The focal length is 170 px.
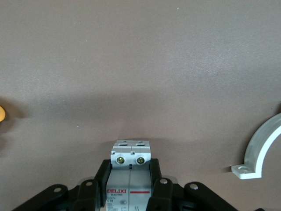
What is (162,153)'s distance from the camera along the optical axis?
0.626 feet

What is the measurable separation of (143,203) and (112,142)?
7.7cm

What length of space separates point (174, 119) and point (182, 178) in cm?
6.9

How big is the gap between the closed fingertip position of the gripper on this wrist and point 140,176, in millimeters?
24

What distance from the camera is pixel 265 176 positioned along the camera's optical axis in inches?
7.55

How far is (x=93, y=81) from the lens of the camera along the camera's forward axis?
0.18 metres

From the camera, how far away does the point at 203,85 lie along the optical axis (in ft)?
0.59

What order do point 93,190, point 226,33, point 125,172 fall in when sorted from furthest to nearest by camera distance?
point 226,33
point 125,172
point 93,190

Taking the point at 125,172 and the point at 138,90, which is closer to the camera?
the point at 125,172

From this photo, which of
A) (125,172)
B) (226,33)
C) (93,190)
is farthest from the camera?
(226,33)

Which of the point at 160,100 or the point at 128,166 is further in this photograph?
the point at 160,100

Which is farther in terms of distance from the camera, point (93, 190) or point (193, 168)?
point (193, 168)

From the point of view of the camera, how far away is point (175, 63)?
0.588ft

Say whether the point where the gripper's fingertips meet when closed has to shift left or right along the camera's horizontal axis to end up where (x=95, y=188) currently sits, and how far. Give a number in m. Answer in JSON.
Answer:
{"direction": "left", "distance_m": 0.020}

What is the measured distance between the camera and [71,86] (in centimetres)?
18.4

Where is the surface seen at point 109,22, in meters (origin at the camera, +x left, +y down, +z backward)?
(0.033, -0.087, -0.175)

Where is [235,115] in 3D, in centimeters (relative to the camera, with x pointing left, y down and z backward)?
(-10.3, 1.1, -18.5)

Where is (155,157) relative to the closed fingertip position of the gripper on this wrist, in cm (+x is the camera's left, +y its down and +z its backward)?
(-2.7, -0.2, -2.8)

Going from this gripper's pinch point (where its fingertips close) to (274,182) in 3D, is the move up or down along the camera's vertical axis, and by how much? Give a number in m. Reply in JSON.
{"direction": "down", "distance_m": 0.027}

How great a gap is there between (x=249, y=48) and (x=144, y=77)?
0.11 metres

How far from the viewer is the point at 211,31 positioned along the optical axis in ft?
0.57

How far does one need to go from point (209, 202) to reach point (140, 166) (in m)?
0.07

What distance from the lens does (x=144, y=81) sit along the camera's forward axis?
0.18m

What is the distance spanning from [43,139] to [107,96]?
0.292 feet

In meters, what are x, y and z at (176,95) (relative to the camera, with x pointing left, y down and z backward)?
(-0.037, -0.012, -0.183)

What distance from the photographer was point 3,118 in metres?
0.18

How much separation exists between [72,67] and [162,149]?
133mm
